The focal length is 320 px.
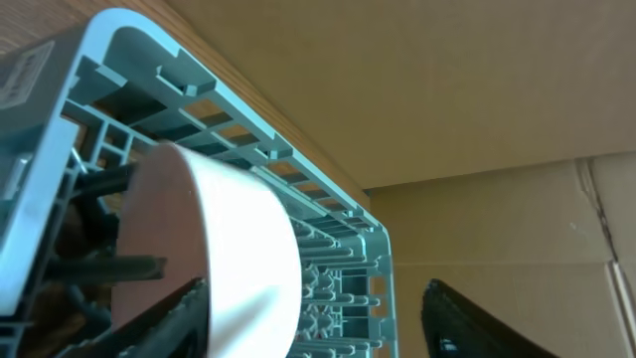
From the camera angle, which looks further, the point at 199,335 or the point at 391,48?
the point at 391,48

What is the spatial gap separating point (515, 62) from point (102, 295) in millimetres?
466

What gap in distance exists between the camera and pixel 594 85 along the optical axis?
414 mm

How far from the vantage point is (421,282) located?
69.0 cm

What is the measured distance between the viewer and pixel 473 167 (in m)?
0.66

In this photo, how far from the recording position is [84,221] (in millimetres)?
201

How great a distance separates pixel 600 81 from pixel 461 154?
235 millimetres

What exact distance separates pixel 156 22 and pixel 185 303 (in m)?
0.30

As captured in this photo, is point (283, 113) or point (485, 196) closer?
point (283, 113)

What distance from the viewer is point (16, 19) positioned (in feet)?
0.64

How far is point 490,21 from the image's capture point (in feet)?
1.07

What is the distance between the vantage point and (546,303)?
590mm

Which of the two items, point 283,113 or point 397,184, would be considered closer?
point 283,113

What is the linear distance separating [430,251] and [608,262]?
0.992 ft

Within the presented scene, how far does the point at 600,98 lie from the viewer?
44.1 cm

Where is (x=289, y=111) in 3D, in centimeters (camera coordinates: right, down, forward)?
(-3.9, -10.0, 49.4)

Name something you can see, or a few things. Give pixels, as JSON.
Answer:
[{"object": "bowl", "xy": [234, 248]}]

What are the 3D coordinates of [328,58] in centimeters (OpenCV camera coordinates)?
(1.6, -14.2, 38.3)
